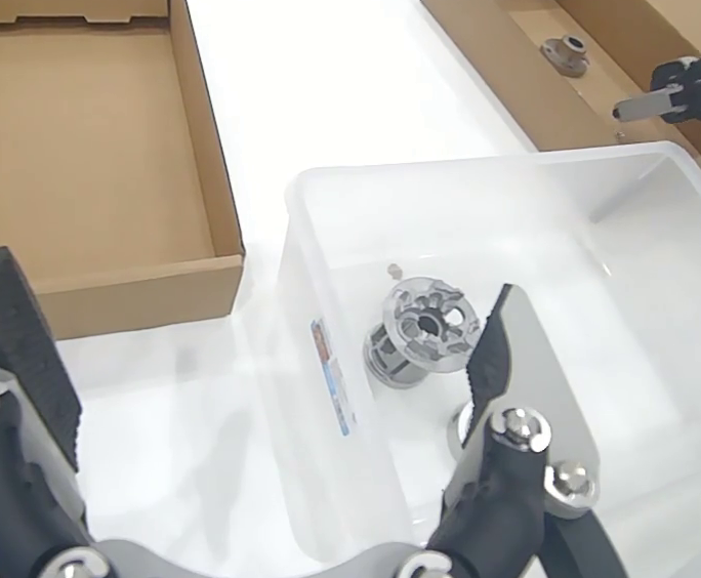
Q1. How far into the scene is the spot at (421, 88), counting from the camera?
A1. About 47.5 cm.

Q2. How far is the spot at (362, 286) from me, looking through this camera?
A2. About 35.7 cm.

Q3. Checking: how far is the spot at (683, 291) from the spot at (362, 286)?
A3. About 22.4 cm.

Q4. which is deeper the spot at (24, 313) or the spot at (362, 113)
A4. The spot at (362, 113).

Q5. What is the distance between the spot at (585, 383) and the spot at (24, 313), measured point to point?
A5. About 37.7 cm.

